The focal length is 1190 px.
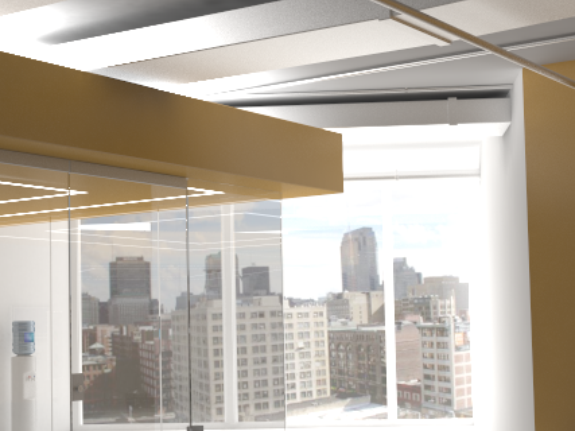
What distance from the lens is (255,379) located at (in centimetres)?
1314

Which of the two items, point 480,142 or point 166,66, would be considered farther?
point 480,142

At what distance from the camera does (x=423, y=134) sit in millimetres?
14995

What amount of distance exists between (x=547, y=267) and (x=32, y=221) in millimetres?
5554

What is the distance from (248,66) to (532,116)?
150 inches

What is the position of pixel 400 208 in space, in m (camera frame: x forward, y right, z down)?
(21.20, 2.01, -0.13)

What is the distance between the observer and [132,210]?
1169cm

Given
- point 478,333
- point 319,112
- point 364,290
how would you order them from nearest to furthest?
point 319,112 → point 478,333 → point 364,290

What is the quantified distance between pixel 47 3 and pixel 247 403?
5.64m

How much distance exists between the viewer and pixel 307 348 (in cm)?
2109

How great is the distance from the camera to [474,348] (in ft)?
66.4

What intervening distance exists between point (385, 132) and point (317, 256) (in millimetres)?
6674

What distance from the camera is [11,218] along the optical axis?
10367 mm

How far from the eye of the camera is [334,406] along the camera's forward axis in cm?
2095

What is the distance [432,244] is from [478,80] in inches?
301

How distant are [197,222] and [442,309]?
30.7ft

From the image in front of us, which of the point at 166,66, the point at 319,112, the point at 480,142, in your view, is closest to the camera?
the point at 166,66

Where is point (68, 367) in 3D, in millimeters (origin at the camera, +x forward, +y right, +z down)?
(10787, -1992, 1376)

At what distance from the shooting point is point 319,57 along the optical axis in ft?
34.1

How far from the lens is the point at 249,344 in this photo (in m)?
13.1

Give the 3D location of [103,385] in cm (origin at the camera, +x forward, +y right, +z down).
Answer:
(1115, -173, 160)

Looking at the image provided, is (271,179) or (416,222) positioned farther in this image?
(416,222)

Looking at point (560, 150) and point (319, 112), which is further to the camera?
point (319, 112)
